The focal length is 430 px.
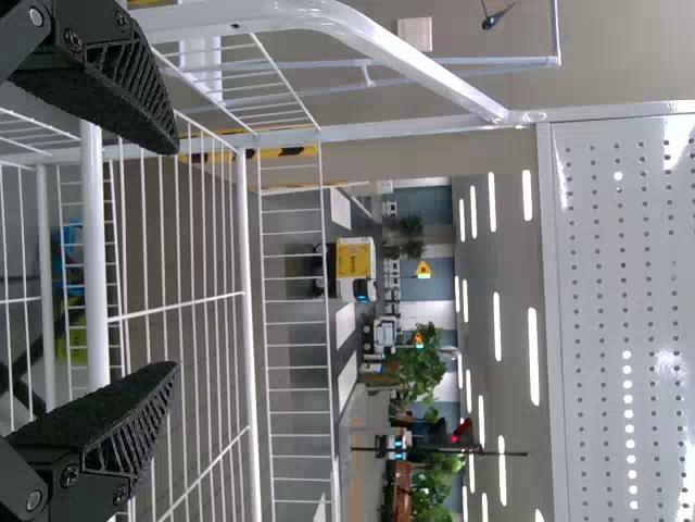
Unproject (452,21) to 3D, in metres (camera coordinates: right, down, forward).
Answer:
(0.368, -0.822, 1.477)

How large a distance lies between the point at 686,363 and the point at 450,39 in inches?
53.06

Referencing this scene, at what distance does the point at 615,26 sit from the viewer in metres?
1.39

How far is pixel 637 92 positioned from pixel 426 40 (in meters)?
0.72

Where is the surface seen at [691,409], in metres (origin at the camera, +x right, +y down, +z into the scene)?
(0.367, 0.162, 0.450)

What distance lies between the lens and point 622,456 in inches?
17.96

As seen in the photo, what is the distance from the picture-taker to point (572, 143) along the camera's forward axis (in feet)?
1.52

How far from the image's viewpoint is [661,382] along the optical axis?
0.45 m

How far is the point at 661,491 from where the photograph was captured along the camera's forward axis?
45.2cm

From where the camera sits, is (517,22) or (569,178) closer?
(569,178)

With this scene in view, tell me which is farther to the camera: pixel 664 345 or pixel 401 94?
pixel 401 94

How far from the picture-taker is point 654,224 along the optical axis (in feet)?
1.49

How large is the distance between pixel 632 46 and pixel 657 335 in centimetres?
135.1

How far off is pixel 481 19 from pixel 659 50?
0.58 metres

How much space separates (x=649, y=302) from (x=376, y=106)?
123.6 centimetres

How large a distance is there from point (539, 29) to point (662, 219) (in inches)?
49.43

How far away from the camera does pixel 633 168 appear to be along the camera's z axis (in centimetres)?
45.5

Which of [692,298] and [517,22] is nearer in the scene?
[692,298]

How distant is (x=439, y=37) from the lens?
148.4 cm

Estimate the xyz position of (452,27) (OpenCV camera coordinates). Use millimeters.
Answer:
(368, -799, 1477)

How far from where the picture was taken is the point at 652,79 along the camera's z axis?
1.37m
